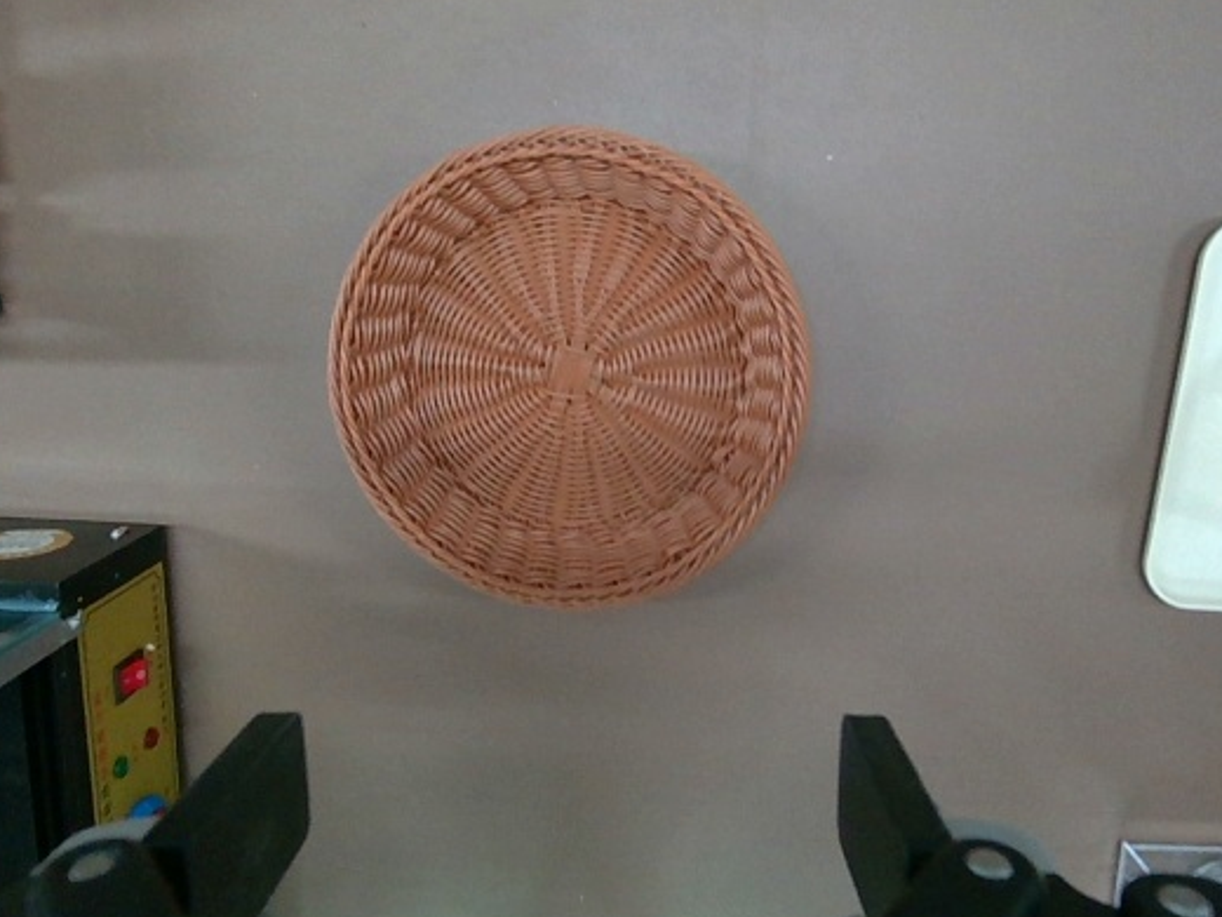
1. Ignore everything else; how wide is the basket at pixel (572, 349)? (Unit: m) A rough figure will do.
~0.29 m
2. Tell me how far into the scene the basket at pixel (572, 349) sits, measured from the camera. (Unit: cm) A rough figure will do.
~59 cm
